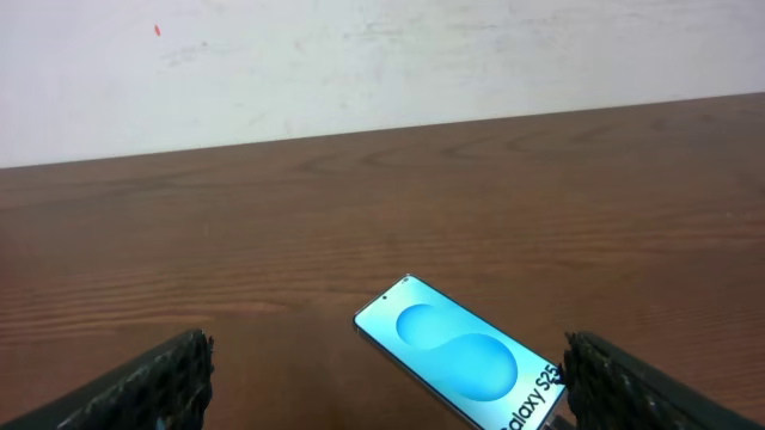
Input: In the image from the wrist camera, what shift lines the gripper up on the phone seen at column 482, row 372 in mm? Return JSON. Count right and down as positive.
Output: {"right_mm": 64, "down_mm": 133}
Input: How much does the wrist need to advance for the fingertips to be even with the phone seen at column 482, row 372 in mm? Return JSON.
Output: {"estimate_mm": 114}
